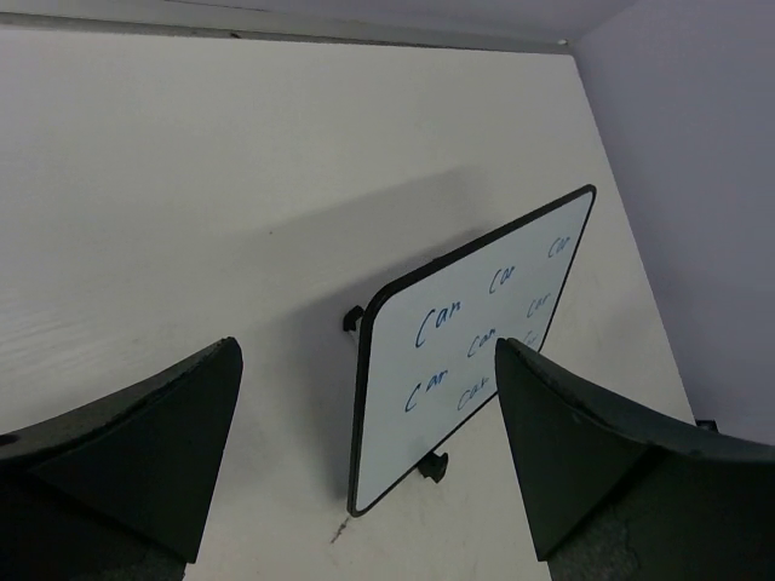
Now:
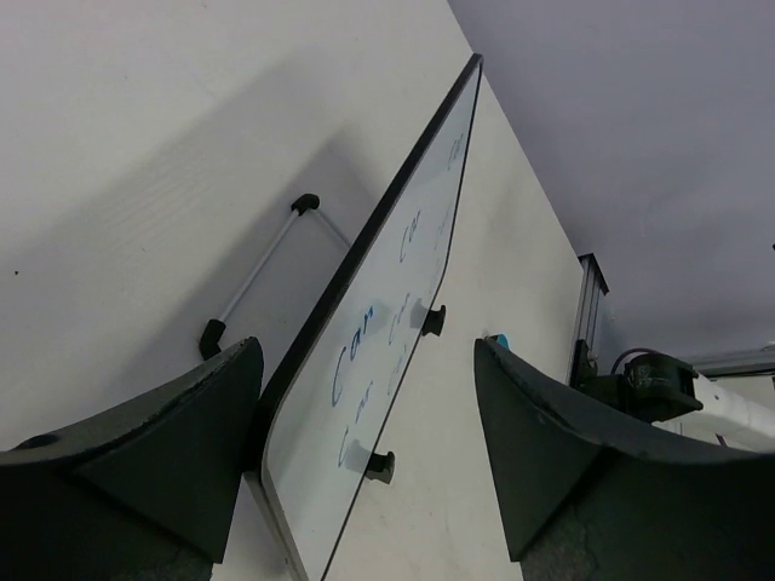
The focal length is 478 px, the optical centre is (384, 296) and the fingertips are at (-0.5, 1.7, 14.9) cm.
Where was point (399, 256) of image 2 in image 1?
[489, 286]
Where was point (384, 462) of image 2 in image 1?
[437, 461]
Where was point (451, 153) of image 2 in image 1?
[553, 244]
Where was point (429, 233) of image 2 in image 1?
[523, 295]
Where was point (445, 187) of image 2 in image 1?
[545, 269]
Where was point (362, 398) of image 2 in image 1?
[436, 375]
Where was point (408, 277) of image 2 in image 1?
[495, 314]
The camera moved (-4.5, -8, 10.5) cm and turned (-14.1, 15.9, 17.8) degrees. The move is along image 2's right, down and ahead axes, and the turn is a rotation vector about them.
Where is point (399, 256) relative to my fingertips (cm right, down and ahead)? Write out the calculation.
In image 1: (489, 286)
Lens distortion: small
Without the rotation = (489, 286) rotated by (14.1, -15.9, -17.8) degrees = (331, 156)
Shift in y = 156 − 256 = -100 px
Pixels from centre = 156 − 296 = -140 px
Depth = (focal length × move down − pixels from centre × move ahead) / shift = (478 × (-8) − (-140) × 10.5) / (-100) = (-3824 − (-1470)) / (-100) = -2354 / (-100) = 23.5 cm
Right of the camera = (x − centre x) × depth / focal length = (399 − 384) × 23.5 / 478 = 0.7 cm
Down from the camera = (y − centre y) × depth / focal length = (256 − 296) × 23.5 / 478 = -2.0 cm
From the fingertips = (right, down, depth) − fingertips = (0.7, -2.0, 23.5) − (-0.5, 1.7, 14.9) = (1.2, -3.7, 8.6) cm
Between the fingers? no
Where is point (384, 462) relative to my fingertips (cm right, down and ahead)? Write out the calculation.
In image 1: (437, 461)
Lens distortion: small
Without the rotation = (437, 461) rotated by (14.1, -15.9, -17.8) degrees = (334, 336)
Shift in y = 336 − 462 = -126 px
Pixels from centre = 336 − 296 = 40 px
Depth = (focal length × move down − pixels from centre × move ahead) / shift = (478 × (-8) − 40 × 10.5) / (-126) = (-3824 − 420) / (-126) = -4244 / (-126) = 33.7 cm
Right of the camera = (x − centre x) × depth / focal length = (384 − 384) × 33.7 / 478 = 0.0 cm
Down from the camera = (y − centre y) × depth / focal length = (462 − 296) × 33.7 / 478 = 11.7 cm
From the fingertips = (right, down, depth) − fingertips = (0.0, 11.7, 33.7) − (-0.5, 1.7, 14.9) = (0.5, 10.0, 18.8) cm
Between the fingers? no
